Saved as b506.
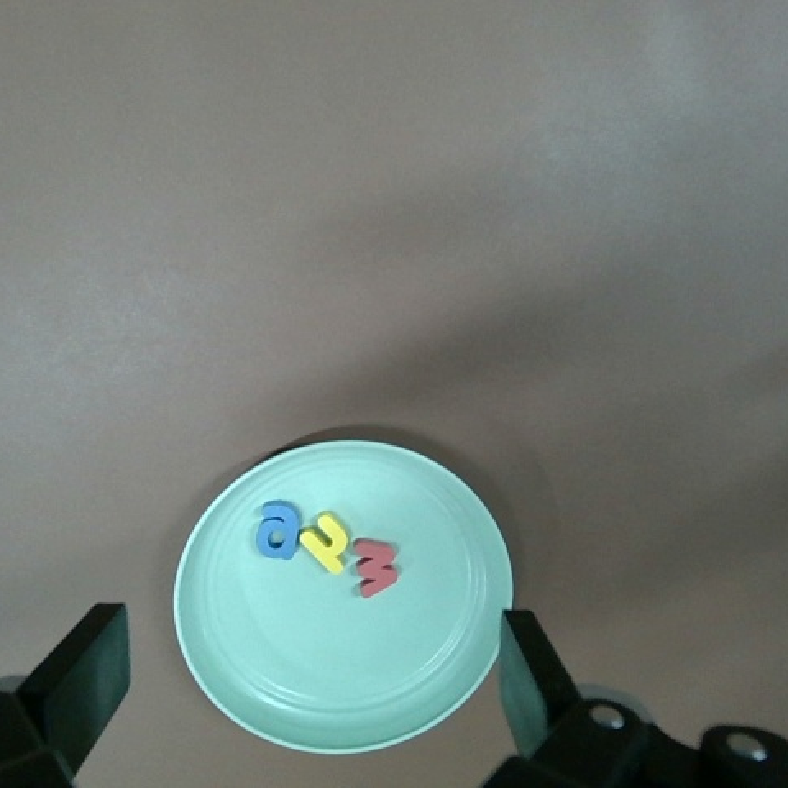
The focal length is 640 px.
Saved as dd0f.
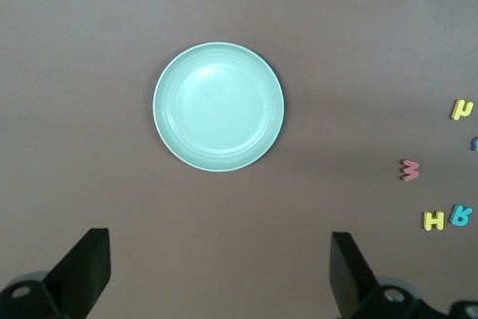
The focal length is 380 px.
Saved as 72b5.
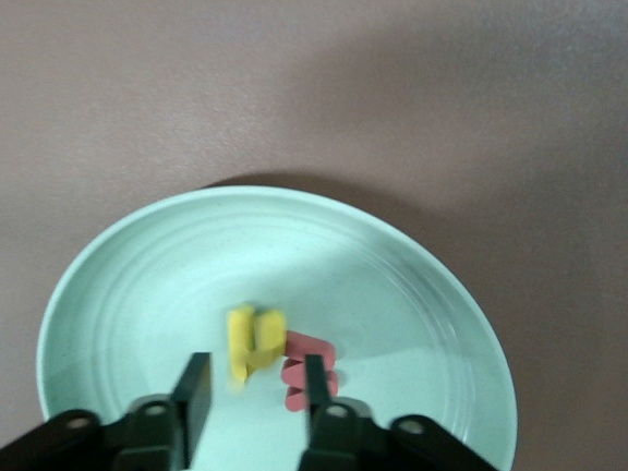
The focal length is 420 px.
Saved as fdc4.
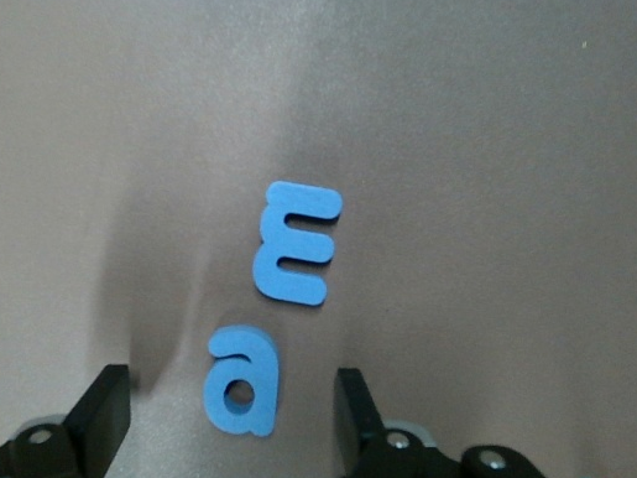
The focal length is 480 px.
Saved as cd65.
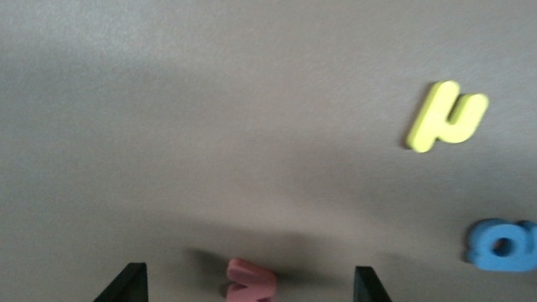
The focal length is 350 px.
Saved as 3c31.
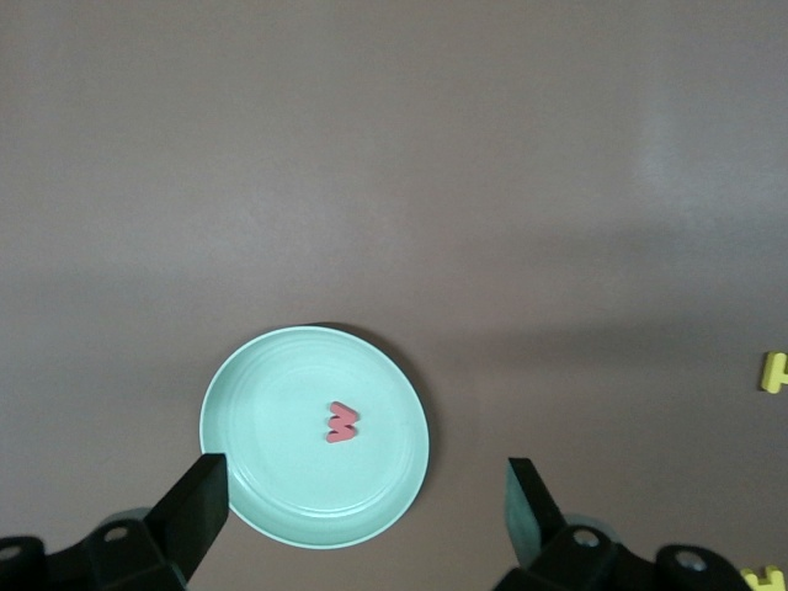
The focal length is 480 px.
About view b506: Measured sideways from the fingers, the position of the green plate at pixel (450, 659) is three inches to the right.
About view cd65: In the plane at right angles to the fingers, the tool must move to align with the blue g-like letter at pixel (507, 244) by five inches to the right and one inch up.
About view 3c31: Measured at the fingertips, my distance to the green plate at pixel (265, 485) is twelve inches.
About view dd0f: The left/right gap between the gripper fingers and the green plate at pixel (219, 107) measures one inch to the left.
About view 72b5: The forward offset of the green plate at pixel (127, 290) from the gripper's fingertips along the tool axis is one inch.
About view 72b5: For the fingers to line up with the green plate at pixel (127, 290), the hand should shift two inches to the left.
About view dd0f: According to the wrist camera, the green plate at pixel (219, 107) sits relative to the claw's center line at one inch up.
